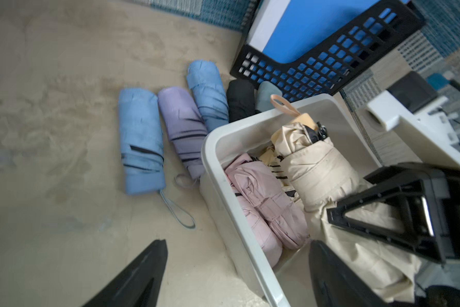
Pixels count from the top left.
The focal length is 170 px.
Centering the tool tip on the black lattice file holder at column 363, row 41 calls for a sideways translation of twenty-four centimetres to the right.
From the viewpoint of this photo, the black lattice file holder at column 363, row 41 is thirty-four centimetres away.
